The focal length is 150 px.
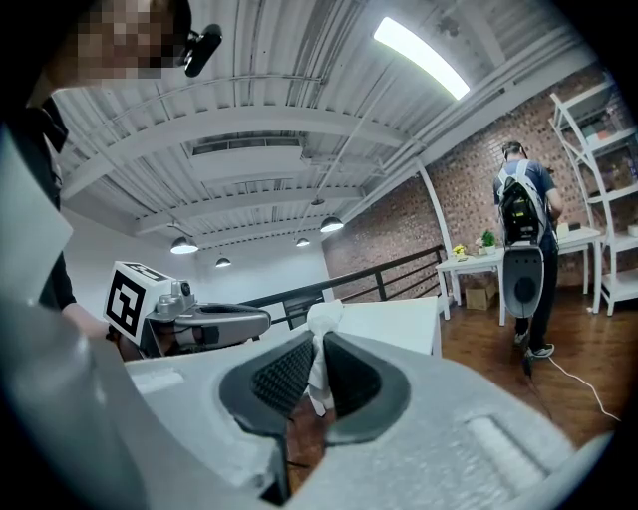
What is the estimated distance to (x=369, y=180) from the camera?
3.445 m

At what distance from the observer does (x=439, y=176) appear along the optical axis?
1.955 meters

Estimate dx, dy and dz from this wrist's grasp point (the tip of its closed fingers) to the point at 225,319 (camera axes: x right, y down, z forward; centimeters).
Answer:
(-9.6, 1.6, 3.3)

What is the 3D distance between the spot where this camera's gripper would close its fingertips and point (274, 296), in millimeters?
1253

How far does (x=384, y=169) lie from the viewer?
2.580 meters

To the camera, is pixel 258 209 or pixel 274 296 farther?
pixel 258 209

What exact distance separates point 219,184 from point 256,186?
0.943 metres

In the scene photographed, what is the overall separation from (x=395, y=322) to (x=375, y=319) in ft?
0.428

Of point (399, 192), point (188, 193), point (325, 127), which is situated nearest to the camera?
point (325, 127)

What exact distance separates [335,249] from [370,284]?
204.8cm

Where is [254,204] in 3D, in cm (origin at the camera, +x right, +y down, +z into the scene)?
(-130.7, -100.0, 274.9)

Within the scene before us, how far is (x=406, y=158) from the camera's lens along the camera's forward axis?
83.55 inches

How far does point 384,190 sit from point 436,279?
2152 mm

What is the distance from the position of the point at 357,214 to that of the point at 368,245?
0.953m

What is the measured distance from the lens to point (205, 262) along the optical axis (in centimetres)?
468.8

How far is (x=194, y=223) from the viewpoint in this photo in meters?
3.127

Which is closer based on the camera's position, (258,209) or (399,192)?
(399,192)

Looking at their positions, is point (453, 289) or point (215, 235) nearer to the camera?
point (453, 289)

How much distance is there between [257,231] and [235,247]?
1435 mm

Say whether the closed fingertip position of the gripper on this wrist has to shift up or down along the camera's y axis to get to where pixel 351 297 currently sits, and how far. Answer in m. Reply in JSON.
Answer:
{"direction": "down", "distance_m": 0.387}

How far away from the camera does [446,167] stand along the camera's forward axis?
179.3 cm

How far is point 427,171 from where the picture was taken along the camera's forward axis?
6.967ft

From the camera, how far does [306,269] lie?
5731mm

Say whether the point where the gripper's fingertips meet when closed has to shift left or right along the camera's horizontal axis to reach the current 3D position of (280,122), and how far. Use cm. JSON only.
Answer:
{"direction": "left", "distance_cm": 40.9}

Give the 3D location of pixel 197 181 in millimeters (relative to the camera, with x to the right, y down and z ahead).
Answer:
(-2024, -1212, 1923)

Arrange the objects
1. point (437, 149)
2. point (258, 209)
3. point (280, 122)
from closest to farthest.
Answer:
point (280, 122), point (437, 149), point (258, 209)

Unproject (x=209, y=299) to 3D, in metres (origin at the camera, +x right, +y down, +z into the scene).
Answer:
(-3.991, 1.585, 4.584)
